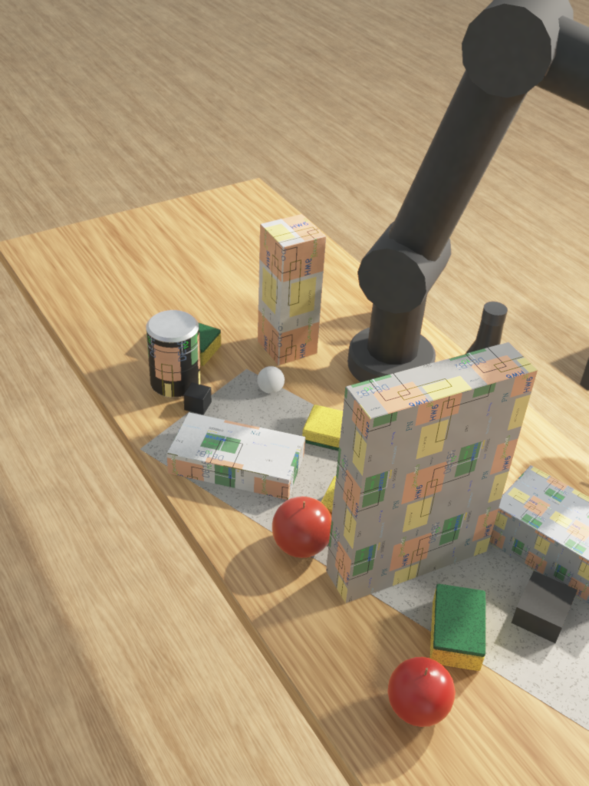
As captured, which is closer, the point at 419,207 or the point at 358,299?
the point at 419,207

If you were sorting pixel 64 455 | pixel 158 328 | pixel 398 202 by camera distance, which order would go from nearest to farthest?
1. pixel 158 328
2. pixel 64 455
3. pixel 398 202

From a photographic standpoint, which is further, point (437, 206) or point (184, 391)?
point (184, 391)

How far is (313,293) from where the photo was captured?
1.334 meters

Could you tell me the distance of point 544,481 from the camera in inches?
44.53

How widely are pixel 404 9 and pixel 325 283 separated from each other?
12.980ft

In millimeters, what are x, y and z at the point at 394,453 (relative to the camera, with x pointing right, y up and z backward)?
(102, -61, -919)

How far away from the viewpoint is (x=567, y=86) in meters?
1.011

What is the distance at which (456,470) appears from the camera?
3.240 feet

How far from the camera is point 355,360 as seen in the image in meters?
1.355

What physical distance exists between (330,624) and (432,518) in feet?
0.553

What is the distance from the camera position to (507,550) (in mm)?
1121

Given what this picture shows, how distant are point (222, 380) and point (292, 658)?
48.6 cm

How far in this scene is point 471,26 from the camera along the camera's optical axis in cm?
99.5

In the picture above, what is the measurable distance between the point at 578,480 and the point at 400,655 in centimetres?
38.8

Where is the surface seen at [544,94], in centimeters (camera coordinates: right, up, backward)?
(115.2, 137.4, -416.3)

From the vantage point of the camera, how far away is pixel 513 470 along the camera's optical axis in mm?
1239
